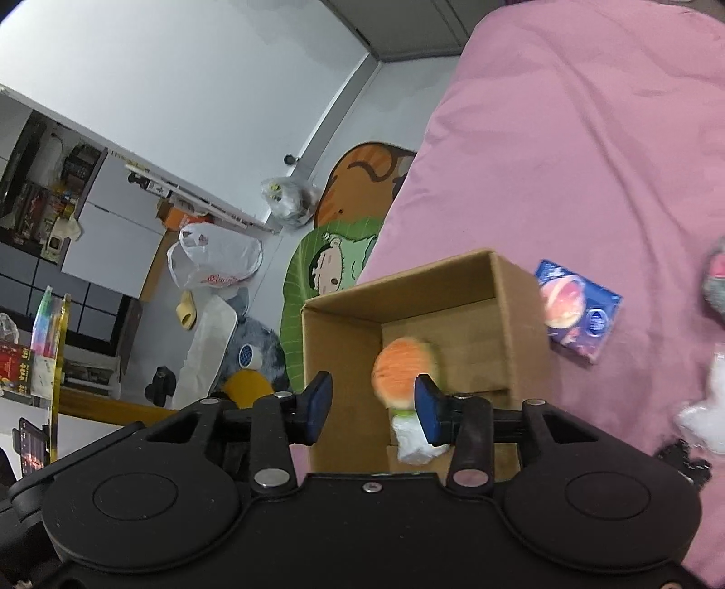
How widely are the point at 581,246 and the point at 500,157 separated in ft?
0.399

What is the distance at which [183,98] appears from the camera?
82.3 centimetres

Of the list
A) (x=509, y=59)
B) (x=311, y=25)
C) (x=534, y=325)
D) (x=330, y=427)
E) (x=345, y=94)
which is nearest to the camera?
(x=534, y=325)

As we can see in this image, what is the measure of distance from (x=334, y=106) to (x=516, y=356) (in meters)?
1.372

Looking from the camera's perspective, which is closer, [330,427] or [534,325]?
[534,325]

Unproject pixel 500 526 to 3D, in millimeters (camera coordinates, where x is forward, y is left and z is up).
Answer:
(43, -20, -37)

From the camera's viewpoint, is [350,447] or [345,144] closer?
[350,447]

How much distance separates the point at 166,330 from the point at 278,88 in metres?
1.447

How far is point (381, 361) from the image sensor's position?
0.875 ft

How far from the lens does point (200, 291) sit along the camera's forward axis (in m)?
1.542

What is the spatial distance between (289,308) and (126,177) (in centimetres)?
158.9

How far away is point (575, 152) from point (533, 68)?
129mm

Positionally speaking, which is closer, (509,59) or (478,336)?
(478,336)

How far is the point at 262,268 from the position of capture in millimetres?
1266

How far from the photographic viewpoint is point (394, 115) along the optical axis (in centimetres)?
111.8

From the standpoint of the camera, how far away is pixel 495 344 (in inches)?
9.54

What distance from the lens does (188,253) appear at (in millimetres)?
1029

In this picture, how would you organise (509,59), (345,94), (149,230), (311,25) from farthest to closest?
(149,230), (345,94), (311,25), (509,59)

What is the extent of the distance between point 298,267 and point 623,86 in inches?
41.60

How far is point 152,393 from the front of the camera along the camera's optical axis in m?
1.486

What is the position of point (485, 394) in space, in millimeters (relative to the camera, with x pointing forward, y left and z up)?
(239, -85, -73)

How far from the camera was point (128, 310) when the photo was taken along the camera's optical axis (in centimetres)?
225.4

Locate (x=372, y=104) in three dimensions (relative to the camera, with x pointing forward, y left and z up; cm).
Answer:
(121.0, 0.4, 78.5)
